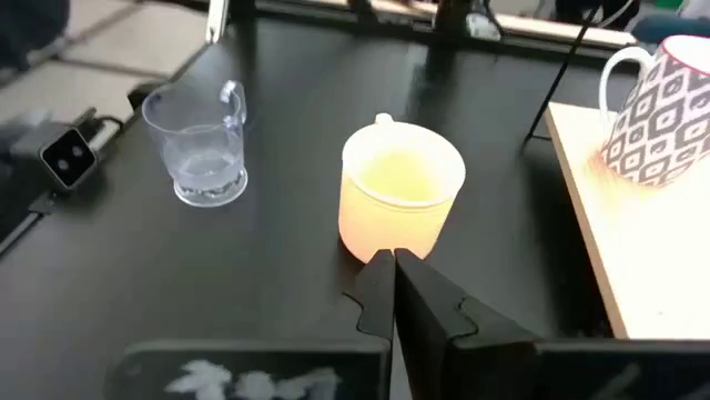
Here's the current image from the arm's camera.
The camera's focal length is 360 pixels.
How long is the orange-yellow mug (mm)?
112
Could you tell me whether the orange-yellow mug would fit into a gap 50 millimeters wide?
nope
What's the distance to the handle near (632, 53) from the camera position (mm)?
293
